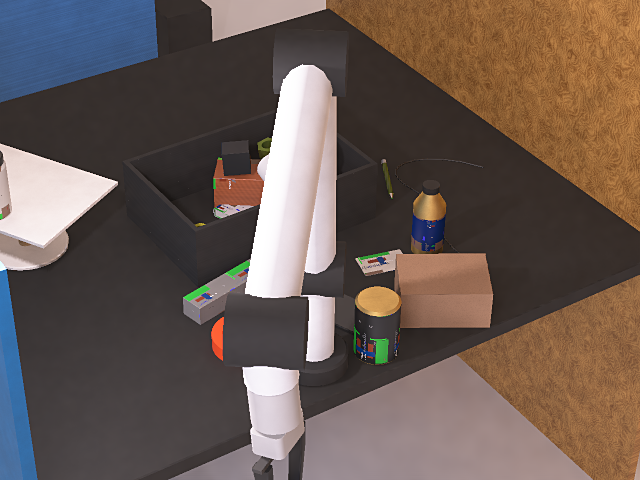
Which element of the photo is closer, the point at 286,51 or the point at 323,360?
the point at 286,51

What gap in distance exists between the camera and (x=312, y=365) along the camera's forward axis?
2273mm

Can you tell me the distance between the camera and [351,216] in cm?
262.2

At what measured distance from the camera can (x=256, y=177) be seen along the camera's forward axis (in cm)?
262.7

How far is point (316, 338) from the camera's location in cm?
225.3

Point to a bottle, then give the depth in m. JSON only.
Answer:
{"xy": [428, 220], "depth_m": 2.515}

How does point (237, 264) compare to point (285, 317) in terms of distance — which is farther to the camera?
point (237, 264)

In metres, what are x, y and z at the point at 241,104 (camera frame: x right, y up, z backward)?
(-0.163, 0.282, -2.987)

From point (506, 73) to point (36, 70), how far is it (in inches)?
51.40

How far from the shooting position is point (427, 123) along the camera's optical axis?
2.94 metres

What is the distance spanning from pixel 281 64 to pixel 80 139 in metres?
1.12

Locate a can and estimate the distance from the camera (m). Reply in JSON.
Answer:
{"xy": [377, 325], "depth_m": 2.274}

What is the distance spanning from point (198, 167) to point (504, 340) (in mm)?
859

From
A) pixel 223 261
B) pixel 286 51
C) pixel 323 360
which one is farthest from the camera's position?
pixel 223 261

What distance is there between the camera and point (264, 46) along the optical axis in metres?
3.19

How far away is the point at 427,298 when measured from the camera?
2.37 metres

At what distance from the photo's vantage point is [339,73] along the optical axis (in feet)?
6.02

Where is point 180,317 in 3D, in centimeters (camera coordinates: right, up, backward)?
(-23.5, -13.1, -242.1)

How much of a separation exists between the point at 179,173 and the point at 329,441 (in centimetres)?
76.6
